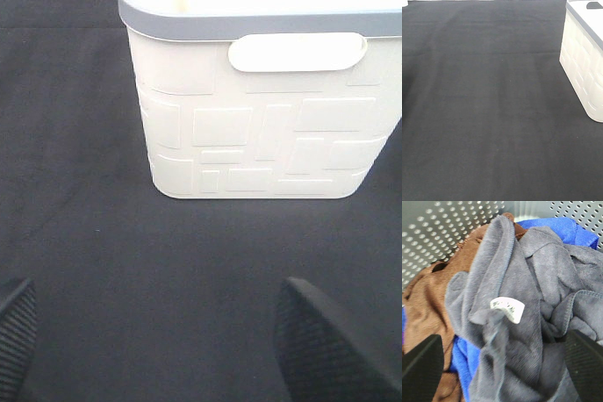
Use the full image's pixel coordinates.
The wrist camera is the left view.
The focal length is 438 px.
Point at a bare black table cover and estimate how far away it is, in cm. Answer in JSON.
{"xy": [7, 158], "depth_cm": 53.6}
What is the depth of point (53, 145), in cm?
54.9
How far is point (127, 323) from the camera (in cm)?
39.2
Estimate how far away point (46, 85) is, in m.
0.633
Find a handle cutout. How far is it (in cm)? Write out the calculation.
Position in the image: (296, 52)
Endpoints: (228, 53), (366, 51)
Span in the image = sqrt((366 - 228)^2 + (53 - 51)^2) = 138 px
Real span ≈ 9.7 cm
Distance = focal length * real span / span in the image = 438 * 9.7 / 138 = 30.8 cm
